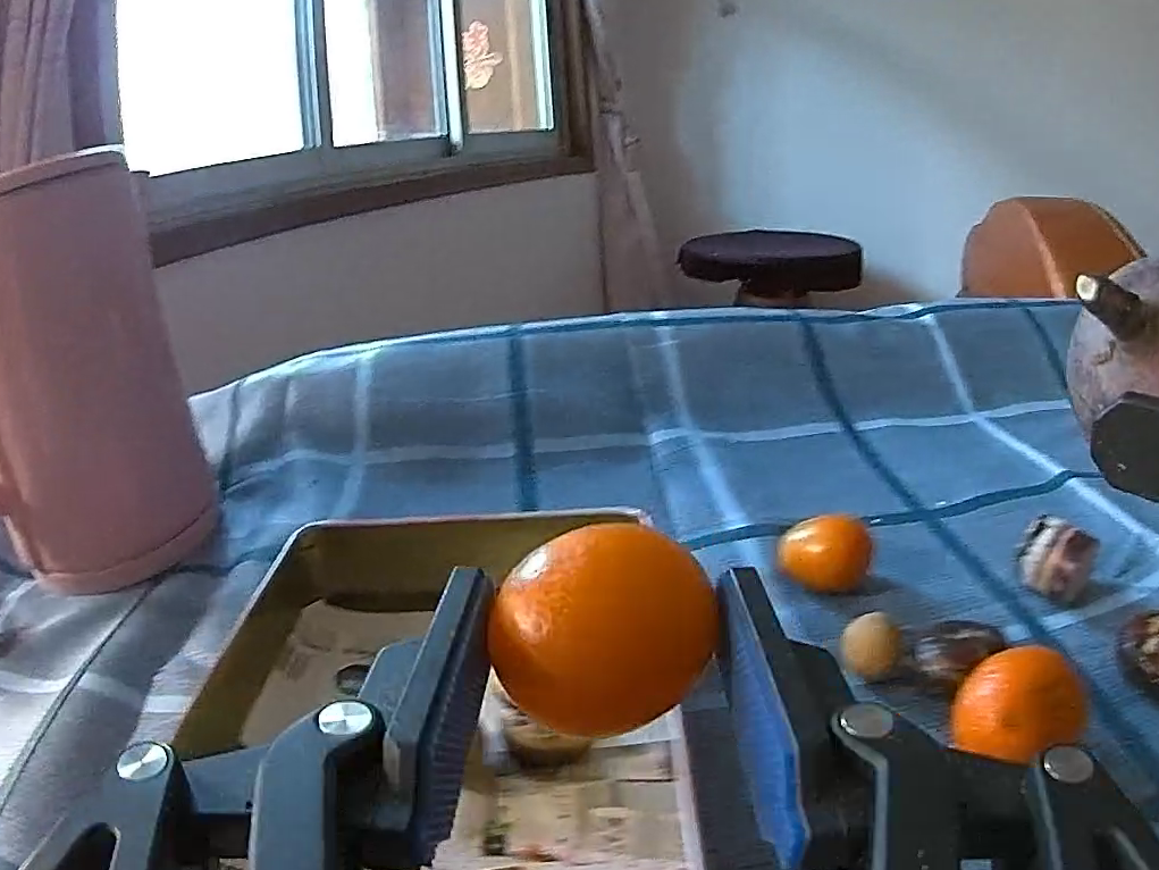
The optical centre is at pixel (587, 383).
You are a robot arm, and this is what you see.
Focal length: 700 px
Query: Camera-frame coordinates of the tall pink kettle (x right, y down, z forward), in millimeters?
Result: [-262, 34, 295]
